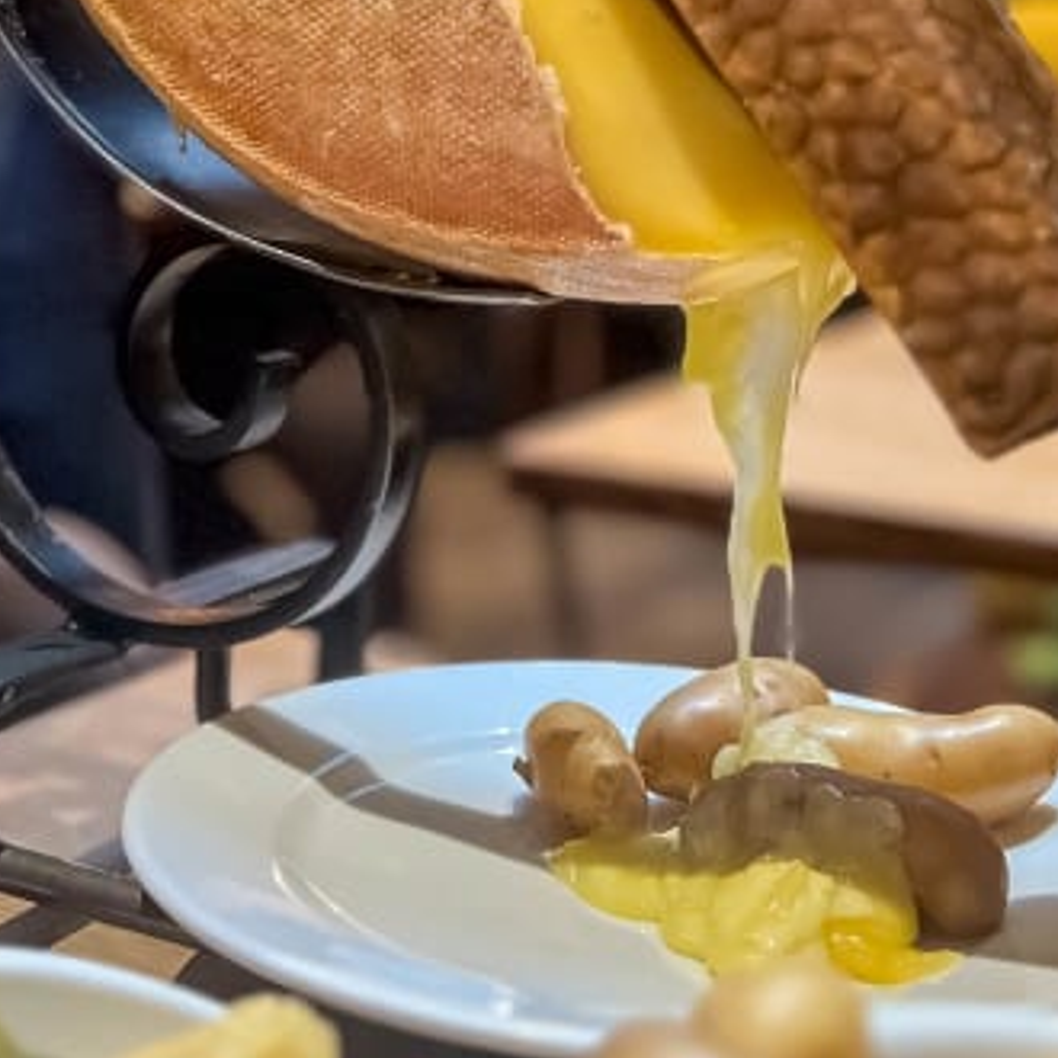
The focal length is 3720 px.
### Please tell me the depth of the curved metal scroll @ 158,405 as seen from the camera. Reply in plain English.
The curved metal scroll @ 158,405 sits 38.3 in from the camera.

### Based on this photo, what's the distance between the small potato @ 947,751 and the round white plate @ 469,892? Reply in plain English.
The actual distance between the small potato @ 947,751 and the round white plate @ 469,892 is close to 4.9 in.

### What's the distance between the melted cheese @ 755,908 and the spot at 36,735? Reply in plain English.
Measured in 3D, the distance from the melted cheese @ 755,908 to the spot at 36,735 is 14.5 in.

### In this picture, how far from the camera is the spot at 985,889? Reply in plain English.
The camera is separated from the spot at 985,889 by 33.1 in.

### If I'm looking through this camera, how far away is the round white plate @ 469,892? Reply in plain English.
The round white plate @ 469,892 is at a depth of 34.1 in.

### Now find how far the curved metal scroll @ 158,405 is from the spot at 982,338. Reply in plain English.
The 3D distance between the spot at 982,338 and the curved metal scroll @ 158,405 comes to 10.5 in.

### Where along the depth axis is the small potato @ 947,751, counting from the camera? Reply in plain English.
The small potato @ 947,751 is at a depth of 35.3 in.

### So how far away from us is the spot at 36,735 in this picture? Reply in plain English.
Looking through the camera, the spot at 36,735 is about 45.4 in away.

